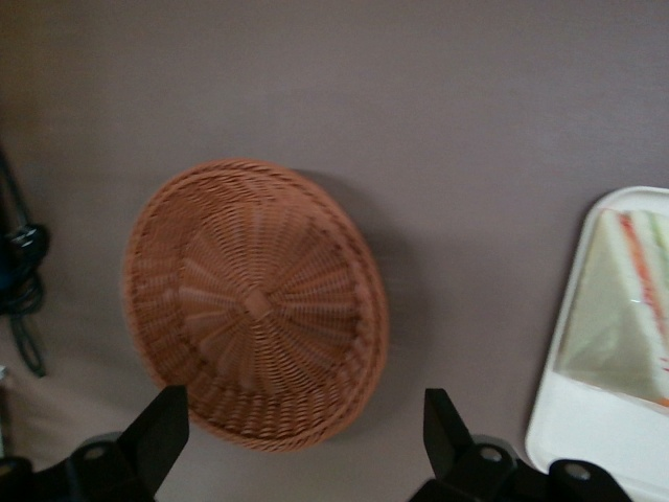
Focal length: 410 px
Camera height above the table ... 378 mm.
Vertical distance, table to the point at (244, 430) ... 50 mm.
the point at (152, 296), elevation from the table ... 37 mm.
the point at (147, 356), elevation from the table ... 56 mm.
